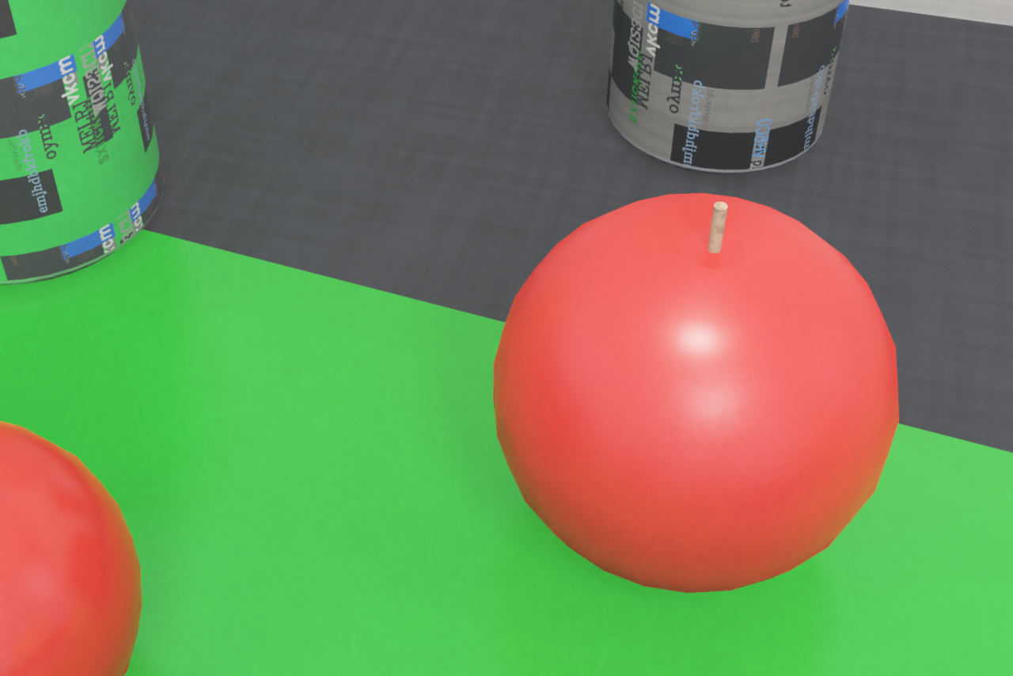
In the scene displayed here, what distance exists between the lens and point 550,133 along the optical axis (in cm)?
41.7

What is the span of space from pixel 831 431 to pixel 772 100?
15.6cm

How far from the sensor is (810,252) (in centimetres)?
26.4

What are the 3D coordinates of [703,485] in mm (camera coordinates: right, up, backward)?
(35, -26, -246)

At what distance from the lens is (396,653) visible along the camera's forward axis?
282 mm

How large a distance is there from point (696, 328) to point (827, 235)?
149mm

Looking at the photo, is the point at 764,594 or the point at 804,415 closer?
the point at 804,415

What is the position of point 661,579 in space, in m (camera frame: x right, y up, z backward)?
(0.030, -0.047, -0.267)

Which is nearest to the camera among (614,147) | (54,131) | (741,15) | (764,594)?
(764,594)

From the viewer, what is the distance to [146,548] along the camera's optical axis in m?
0.300

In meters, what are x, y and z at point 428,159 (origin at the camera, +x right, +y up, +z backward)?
(-0.023, 0.052, -0.406)

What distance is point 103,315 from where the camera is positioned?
0.354 meters

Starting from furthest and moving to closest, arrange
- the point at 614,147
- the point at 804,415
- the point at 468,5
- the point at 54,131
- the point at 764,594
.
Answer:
the point at 468,5, the point at 614,147, the point at 54,131, the point at 764,594, the point at 804,415

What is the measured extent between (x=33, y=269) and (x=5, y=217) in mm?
18

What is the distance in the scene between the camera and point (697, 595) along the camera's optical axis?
293mm

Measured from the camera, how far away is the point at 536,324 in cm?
26.3

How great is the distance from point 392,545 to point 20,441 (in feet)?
0.287

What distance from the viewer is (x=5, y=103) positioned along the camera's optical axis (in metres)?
0.322

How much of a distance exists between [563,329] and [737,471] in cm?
4.1

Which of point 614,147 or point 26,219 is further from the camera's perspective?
point 614,147

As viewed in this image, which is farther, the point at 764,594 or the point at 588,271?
the point at 764,594

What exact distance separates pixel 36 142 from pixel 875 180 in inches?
9.10

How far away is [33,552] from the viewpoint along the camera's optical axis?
230 mm
